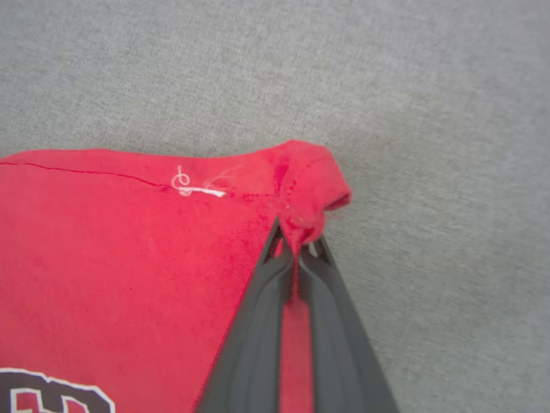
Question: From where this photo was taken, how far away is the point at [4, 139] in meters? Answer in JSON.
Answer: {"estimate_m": 0.195}

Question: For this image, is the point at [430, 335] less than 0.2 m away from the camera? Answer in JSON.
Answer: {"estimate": true}

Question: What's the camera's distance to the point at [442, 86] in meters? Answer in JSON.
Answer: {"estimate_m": 0.162}

